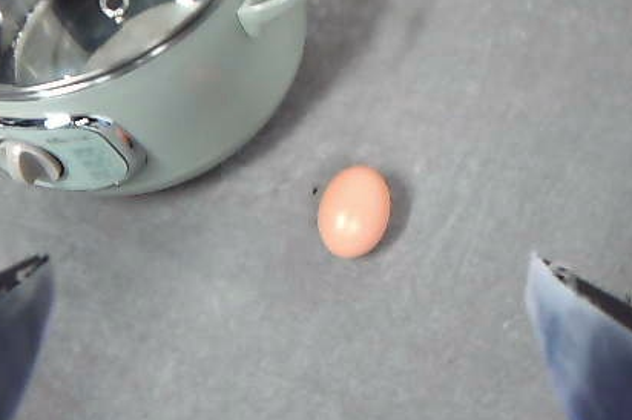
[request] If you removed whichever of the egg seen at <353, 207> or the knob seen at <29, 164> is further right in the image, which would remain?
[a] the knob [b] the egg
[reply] a
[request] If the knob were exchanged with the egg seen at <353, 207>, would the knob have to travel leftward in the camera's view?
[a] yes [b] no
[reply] b
